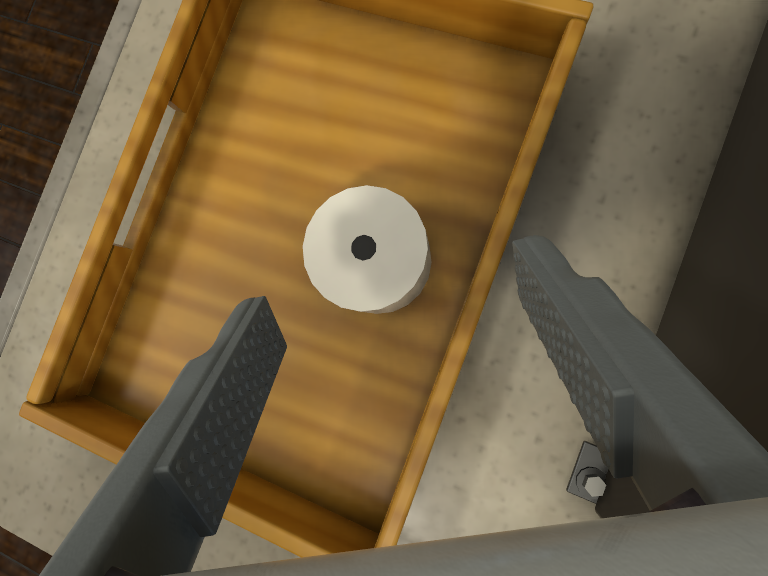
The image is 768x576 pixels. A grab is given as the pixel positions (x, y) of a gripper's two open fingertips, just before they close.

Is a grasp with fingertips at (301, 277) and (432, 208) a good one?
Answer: Yes

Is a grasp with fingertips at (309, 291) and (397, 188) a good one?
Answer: Yes

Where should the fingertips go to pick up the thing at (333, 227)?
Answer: [[321, 309], [425, 202]]

